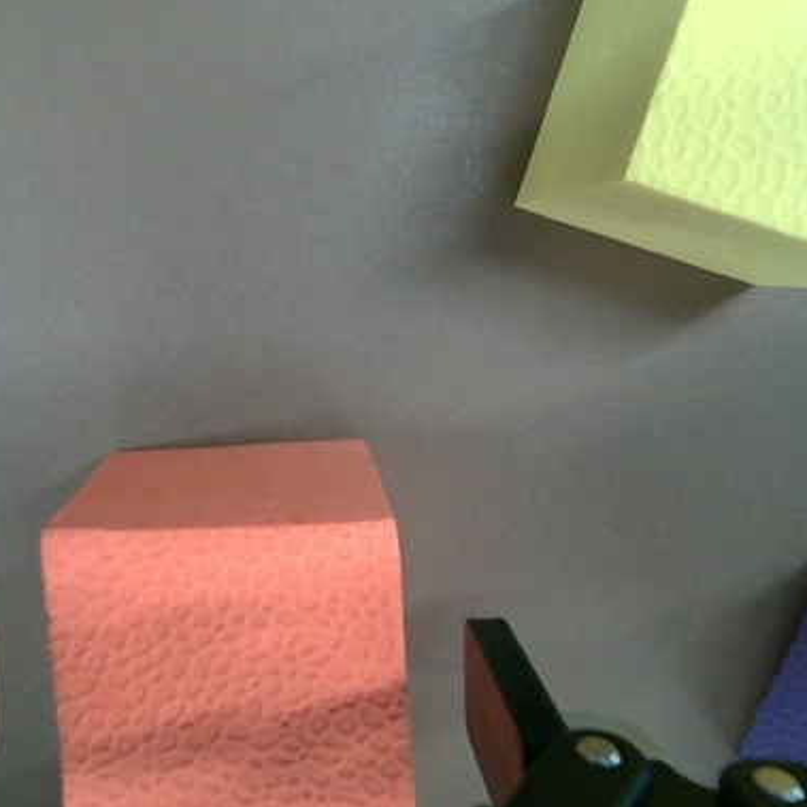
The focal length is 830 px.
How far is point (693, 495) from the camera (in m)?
0.20
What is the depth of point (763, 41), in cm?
12.7
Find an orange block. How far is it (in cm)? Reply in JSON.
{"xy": [224, 580], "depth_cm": 13.5}
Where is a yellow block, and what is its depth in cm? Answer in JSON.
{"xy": [754, 116], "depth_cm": 12.8}
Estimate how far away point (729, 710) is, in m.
0.20
